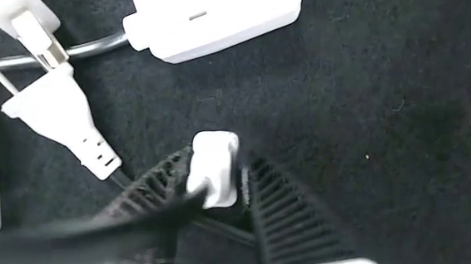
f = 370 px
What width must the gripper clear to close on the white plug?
Roughly 1.6 cm.

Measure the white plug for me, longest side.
Roughly 2.5 cm.

